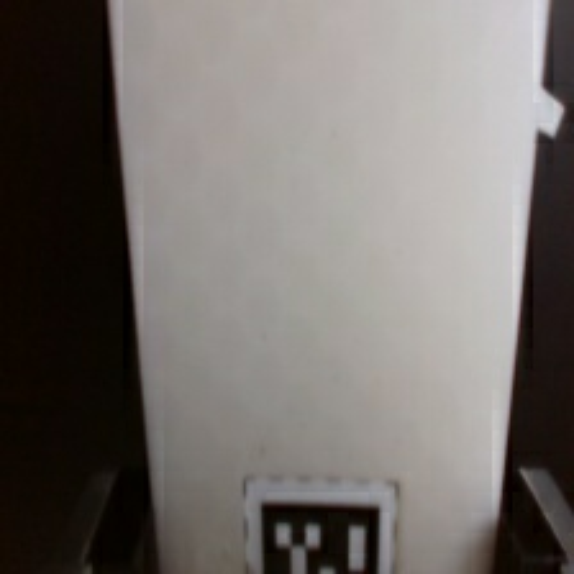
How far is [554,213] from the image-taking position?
8.83 inches

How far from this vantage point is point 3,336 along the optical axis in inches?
8.88

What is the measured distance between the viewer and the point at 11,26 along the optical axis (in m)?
0.20

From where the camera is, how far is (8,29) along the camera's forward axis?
0.647 ft
